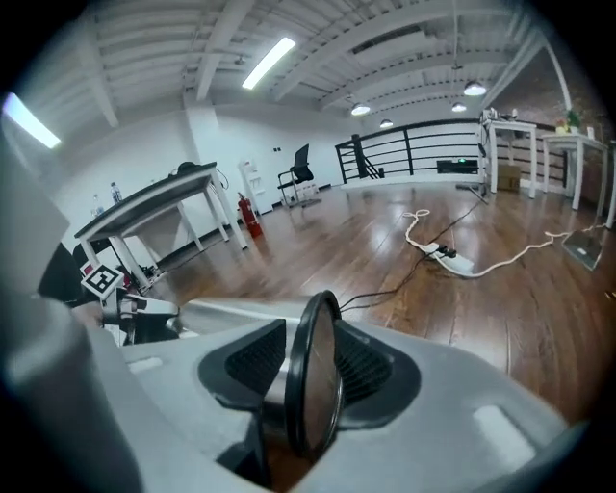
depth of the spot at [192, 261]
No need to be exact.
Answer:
Close to 4 feet.
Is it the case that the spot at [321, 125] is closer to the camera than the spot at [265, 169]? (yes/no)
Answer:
No.
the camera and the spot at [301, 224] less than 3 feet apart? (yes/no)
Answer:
No.
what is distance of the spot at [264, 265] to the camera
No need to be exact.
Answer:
That's 3 feet.
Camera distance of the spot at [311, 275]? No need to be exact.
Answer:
Approximately 2 feet.
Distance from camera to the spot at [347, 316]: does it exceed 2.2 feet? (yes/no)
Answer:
No.
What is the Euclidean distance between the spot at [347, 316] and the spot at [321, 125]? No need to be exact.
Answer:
Estimated: 18 feet.
